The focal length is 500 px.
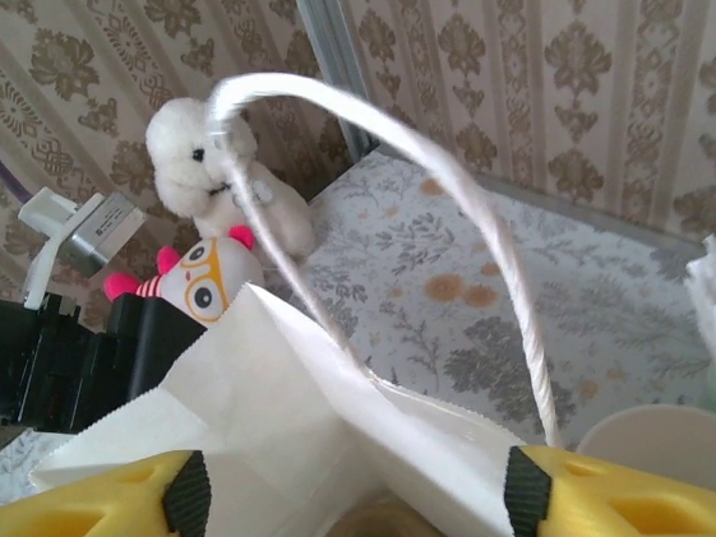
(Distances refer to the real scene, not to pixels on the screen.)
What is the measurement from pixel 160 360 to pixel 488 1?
47.9 cm

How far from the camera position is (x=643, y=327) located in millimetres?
443

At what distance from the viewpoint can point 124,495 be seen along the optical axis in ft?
0.222

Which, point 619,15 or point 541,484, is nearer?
point 541,484

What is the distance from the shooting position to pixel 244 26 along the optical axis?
25.25 inches

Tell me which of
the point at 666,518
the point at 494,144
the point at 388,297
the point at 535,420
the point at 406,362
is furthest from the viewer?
the point at 494,144

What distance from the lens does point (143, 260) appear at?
0.674 meters

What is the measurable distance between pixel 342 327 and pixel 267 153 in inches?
12.71

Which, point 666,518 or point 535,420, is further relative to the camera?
point 535,420

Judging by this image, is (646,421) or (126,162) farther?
(126,162)

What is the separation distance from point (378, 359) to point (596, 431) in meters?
0.280

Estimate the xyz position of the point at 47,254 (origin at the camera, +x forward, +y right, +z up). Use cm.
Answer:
(25.4, -16.1, 0.7)

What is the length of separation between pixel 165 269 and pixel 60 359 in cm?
39.0

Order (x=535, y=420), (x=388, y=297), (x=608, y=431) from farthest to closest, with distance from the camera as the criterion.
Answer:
(x=388, y=297), (x=535, y=420), (x=608, y=431)

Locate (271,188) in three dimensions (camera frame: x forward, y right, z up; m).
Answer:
(0.618, -0.107, 0.099)

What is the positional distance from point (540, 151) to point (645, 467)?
1.335ft

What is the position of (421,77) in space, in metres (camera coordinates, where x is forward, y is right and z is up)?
(0.657, 0.083, 0.250)

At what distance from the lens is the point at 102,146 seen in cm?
58.5

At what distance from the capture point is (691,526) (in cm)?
6.4

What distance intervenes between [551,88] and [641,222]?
0.175 metres

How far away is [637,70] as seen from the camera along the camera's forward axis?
443 millimetres

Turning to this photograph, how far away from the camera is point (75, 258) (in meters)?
0.269

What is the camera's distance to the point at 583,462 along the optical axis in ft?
0.255
